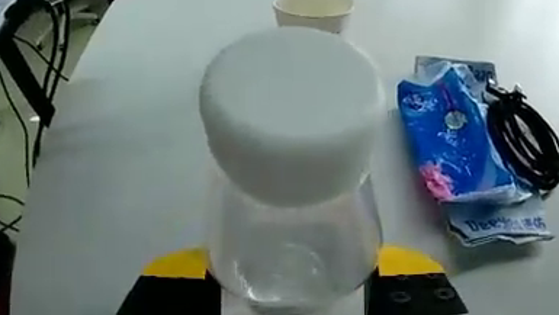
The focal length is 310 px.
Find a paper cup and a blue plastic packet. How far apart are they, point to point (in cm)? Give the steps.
Paper cup: pixel (327, 2), depth ≈ 28.6 cm
Blue plastic packet: pixel (462, 169), depth ≈ 21.0 cm
Offset in the image plane ≈ 18.1 cm
Depth offset = 28.6 - 21.0 = 7.6 cm
Total distance = √(offset in the image plane² + depth offset²) = √(18.1² + 7.6²) = 19.6 cm
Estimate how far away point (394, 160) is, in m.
0.246
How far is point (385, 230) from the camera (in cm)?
20.5
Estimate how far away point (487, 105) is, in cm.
27.2
